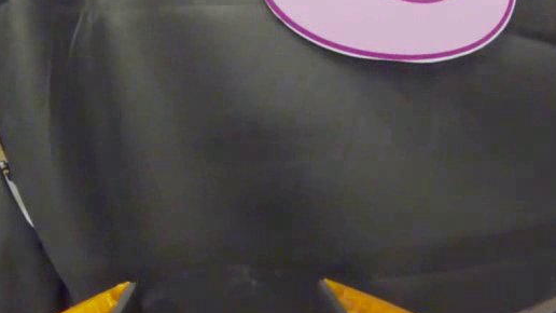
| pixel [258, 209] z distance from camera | 14.3 inches |
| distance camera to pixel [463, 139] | 13.0 inches |
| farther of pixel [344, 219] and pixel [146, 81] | pixel [344, 219] |
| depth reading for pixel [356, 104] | 12.5 inches |
